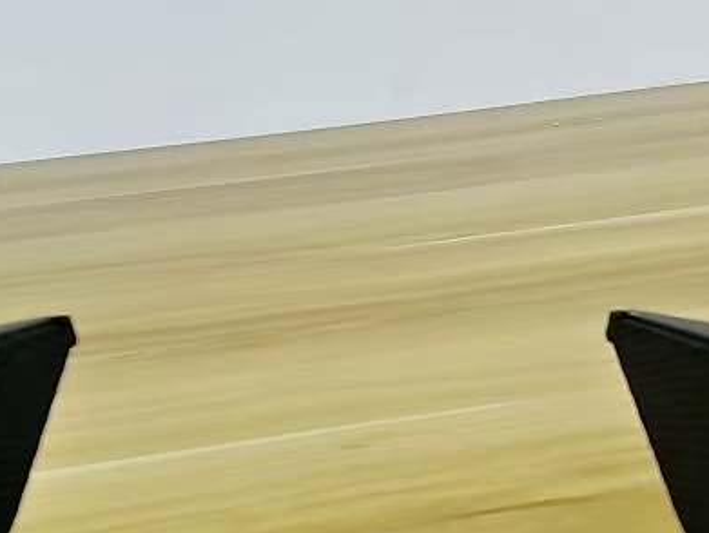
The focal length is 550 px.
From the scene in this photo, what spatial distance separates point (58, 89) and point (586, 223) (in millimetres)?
536

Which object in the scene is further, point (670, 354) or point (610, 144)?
point (610, 144)

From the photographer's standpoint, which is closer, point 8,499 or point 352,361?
point 8,499

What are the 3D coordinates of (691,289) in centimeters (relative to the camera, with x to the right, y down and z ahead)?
(18.6, 1.4, 32.9)

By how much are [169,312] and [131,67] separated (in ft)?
1.26

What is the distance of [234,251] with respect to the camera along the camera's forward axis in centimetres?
39.9

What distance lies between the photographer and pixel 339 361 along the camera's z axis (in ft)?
0.90

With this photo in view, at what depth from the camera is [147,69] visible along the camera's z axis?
23.33 inches

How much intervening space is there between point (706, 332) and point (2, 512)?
9.9cm

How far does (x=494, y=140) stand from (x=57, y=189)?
0.47 m

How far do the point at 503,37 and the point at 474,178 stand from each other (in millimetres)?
234

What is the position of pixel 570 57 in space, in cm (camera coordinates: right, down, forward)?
(24.7, -24.2, 69.4)

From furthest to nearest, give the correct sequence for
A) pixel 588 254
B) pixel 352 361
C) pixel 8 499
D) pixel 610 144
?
pixel 610 144 → pixel 588 254 → pixel 352 361 → pixel 8 499

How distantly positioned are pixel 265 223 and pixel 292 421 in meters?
0.24

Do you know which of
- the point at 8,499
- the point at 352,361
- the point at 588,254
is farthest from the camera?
the point at 588,254

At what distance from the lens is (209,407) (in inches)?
9.54

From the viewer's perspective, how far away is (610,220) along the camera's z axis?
416 mm

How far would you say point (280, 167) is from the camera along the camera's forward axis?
22.91 inches

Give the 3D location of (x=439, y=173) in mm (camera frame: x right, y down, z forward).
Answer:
(78, -87, 536)

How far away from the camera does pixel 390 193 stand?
49.6 cm

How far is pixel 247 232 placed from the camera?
16.83 inches

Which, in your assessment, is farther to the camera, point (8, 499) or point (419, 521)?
point (419, 521)

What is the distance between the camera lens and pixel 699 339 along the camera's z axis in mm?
79
